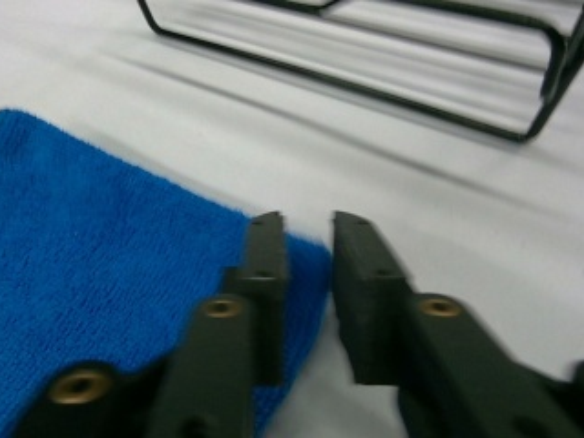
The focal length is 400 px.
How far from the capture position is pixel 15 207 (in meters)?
0.142

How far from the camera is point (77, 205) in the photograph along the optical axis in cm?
13.6

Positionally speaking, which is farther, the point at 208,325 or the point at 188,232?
the point at 188,232

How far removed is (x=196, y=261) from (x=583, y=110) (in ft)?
0.511

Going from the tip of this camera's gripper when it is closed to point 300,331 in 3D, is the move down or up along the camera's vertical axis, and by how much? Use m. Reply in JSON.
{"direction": "down", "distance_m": 0.021}

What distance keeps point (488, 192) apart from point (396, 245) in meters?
0.039

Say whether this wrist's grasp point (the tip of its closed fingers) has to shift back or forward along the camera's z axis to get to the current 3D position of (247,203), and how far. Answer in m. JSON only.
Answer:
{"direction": "forward", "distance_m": 0.040}

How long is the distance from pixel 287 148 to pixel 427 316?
0.111 m

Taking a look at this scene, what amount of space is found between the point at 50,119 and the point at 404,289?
0.651 feet

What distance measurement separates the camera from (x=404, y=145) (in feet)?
0.520

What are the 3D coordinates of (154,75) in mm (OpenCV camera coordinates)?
(-72, -75, 203)

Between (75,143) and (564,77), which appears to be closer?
(564,77)

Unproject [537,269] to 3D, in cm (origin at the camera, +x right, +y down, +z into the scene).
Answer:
(7.6, 1.6, 12.6)

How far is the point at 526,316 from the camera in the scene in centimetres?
11.9

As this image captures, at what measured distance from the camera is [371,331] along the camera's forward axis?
75 millimetres

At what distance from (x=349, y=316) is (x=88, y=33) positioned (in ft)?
0.796

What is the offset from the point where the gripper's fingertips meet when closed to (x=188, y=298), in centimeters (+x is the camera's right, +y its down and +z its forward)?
(-3.2, 1.6, -0.3)

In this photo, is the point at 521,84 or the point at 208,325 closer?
the point at 208,325

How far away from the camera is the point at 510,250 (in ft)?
0.428

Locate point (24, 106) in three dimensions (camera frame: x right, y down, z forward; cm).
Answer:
(-14.3, -6.0, 20.4)

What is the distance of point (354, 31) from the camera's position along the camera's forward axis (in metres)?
0.200

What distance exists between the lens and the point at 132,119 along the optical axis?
0.613 ft

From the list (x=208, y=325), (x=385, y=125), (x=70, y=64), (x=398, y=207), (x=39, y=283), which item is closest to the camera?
(x=208, y=325)

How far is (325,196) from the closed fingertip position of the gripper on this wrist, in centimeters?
4.1

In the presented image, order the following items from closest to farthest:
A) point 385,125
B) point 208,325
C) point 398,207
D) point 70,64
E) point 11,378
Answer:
point 208,325
point 11,378
point 398,207
point 385,125
point 70,64

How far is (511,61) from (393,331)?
0.155m

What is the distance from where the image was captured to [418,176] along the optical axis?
0.150 meters
